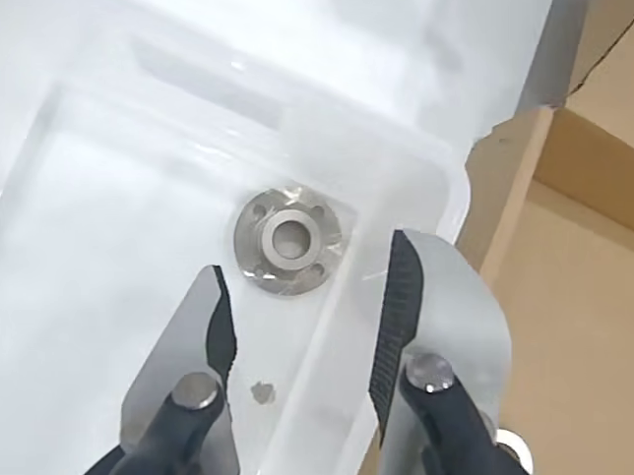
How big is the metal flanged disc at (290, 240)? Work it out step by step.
Real size ≈ 5.8 cm
Edge pixels: (236, 253), (340, 229)
Size in the image = √((340 - 236)² + (253 - 229)²) = 107 px
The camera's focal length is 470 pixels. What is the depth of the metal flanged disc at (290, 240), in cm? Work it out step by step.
Distance = focal length · real size / size in the image = 470 · 5.8 / 107 = 25.5 cm
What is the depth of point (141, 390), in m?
0.09
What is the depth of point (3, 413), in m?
0.23
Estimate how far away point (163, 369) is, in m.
0.09
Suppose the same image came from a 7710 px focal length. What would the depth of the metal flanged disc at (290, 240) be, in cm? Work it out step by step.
Distance = focal length · real size / size in the image = 7710 · 5.8 / 107 = 417.9 cm
